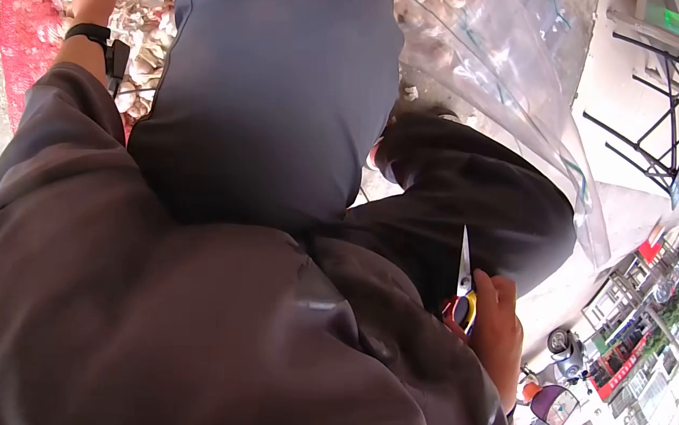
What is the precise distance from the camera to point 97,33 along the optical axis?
0.277 m

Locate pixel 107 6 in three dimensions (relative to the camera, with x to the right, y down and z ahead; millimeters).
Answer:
(-316, -278, 302)

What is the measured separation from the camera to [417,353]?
0.233 metres

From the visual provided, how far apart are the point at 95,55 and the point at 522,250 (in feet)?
1.886

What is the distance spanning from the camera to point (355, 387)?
14.6 centimetres

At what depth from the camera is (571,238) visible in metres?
0.374

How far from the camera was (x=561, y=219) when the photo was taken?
361 mm

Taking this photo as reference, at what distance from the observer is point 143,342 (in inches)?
4.22

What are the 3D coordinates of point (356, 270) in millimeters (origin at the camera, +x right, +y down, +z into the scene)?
(14, 45, 257)

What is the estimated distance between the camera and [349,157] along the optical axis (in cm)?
23.2

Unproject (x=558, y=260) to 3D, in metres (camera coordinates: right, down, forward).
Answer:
(0.311, 0.077, 0.385)

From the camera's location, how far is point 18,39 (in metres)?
0.297

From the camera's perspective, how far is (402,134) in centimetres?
68.8
